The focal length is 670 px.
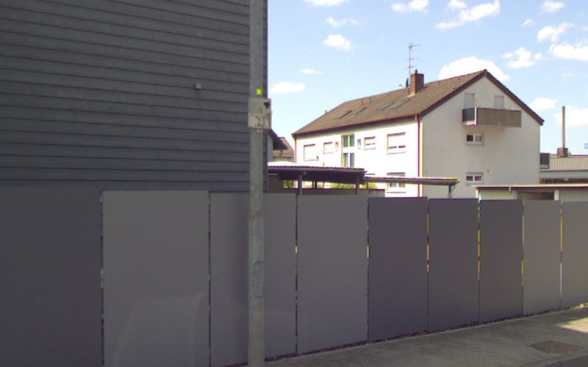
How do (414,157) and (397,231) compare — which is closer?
(397,231)

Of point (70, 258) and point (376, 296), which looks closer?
point (70, 258)

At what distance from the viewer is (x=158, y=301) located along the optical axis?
5263mm

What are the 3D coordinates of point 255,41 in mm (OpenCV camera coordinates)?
(-312, -1130, 5632)

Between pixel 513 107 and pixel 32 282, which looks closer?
pixel 32 282

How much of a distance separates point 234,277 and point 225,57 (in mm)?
4132

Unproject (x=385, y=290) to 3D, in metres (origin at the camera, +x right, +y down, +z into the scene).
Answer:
(0.95, 1.06, 6.79)

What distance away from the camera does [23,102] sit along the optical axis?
7.59 m

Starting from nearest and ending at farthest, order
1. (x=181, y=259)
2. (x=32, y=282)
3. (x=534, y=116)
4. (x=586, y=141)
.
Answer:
(x=32, y=282) < (x=181, y=259) < (x=586, y=141) < (x=534, y=116)

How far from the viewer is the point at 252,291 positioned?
5621 mm

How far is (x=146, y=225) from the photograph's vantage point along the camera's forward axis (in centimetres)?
523

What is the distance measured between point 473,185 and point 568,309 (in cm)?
3972

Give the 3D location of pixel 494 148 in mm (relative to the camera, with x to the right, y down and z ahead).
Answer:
(14648, -2415, 48244)

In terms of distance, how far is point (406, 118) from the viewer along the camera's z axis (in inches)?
1864

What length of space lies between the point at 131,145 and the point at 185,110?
2.82 feet

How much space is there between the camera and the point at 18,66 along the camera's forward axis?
7587 millimetres

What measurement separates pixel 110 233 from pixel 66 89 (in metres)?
3.38

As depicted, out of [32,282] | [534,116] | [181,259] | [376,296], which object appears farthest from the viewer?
[534,116]

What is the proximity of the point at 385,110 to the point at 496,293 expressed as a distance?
4443cm

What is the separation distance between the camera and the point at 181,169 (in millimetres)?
8687

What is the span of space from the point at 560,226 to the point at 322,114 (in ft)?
187

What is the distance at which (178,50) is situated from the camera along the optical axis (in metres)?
8.66

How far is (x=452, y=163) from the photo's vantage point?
46684mm
